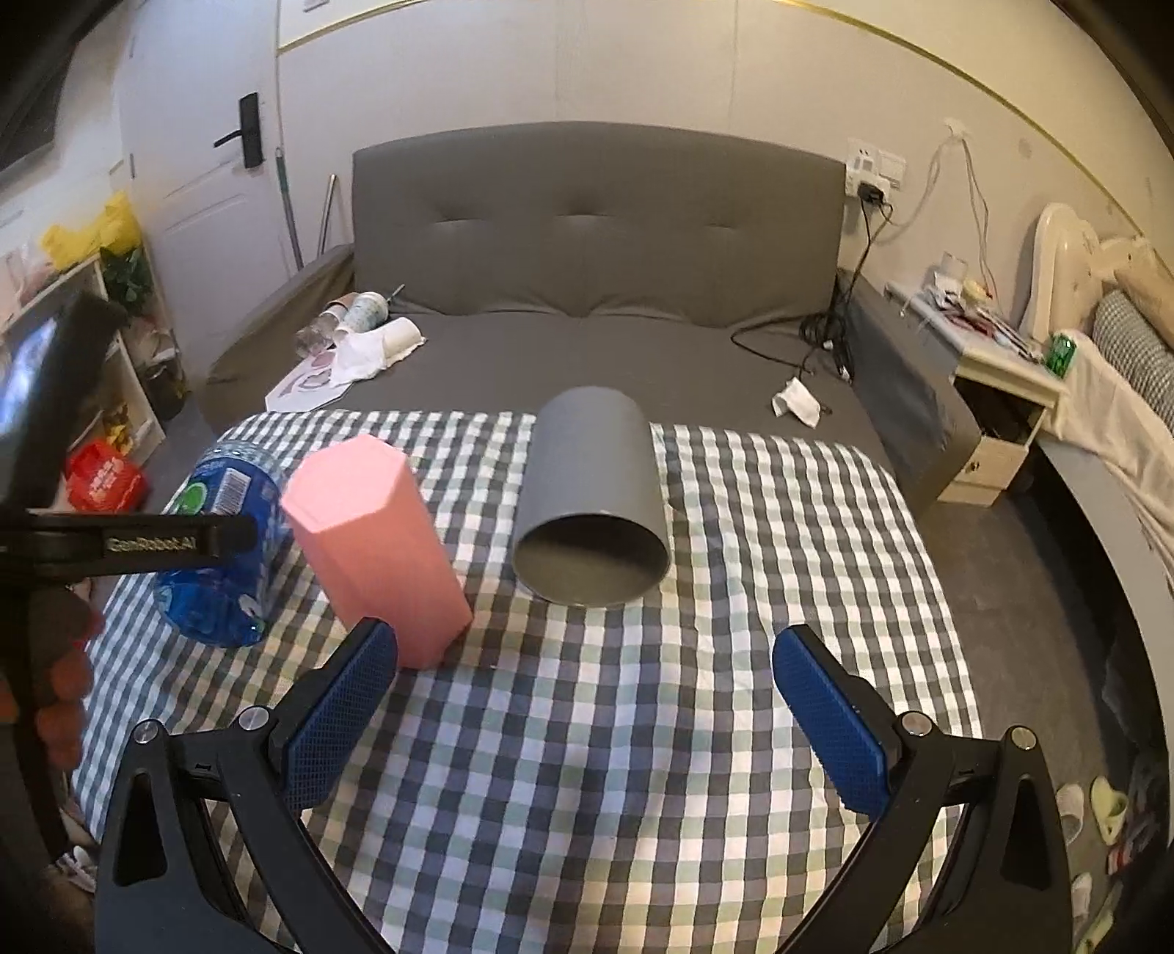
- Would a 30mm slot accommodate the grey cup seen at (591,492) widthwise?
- no
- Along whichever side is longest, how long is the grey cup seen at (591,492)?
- Approximately 114mm.
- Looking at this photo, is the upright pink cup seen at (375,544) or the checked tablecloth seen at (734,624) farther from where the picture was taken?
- The checked tablecloth is the farther one.
